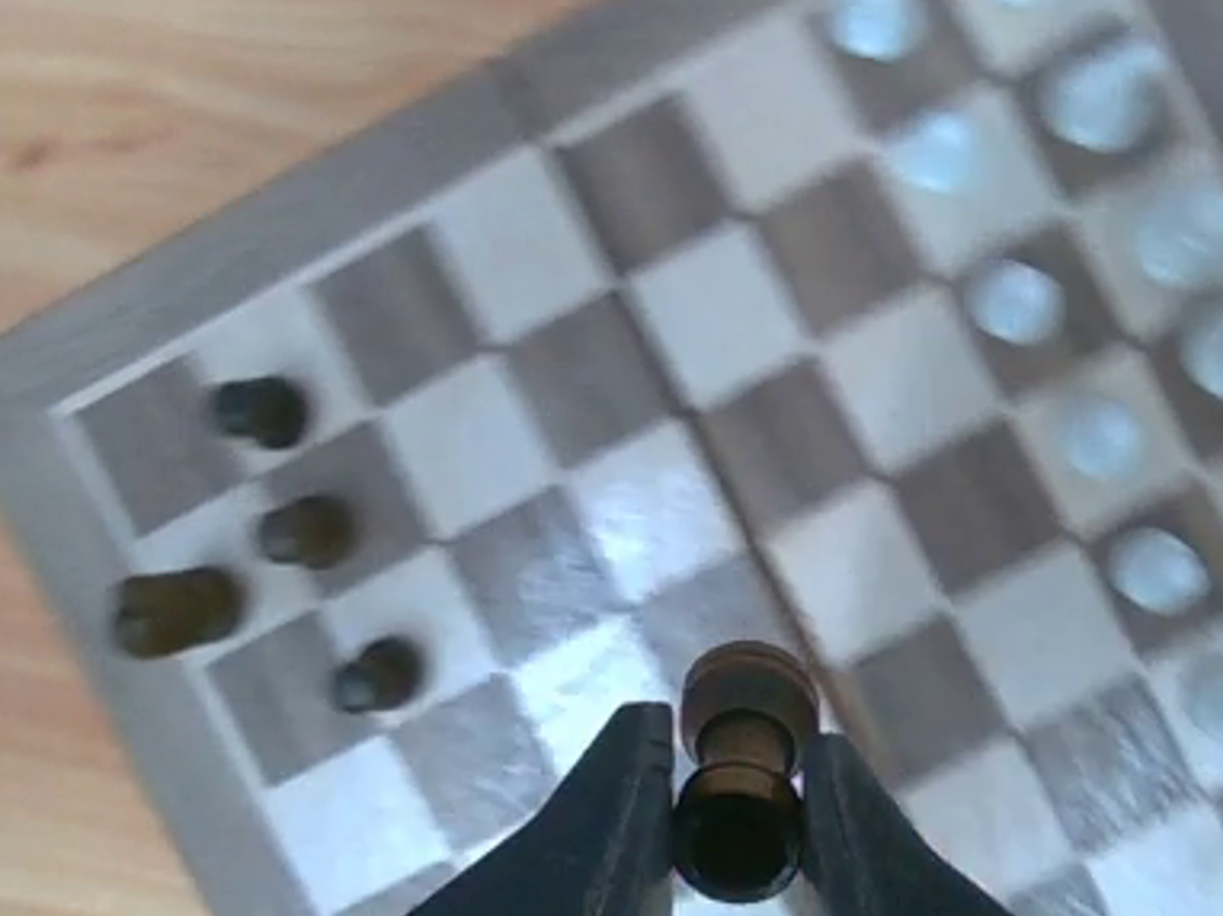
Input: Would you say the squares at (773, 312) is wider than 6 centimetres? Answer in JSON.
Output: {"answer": false}
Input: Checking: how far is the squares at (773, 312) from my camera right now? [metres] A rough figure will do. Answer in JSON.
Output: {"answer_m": 0.29}
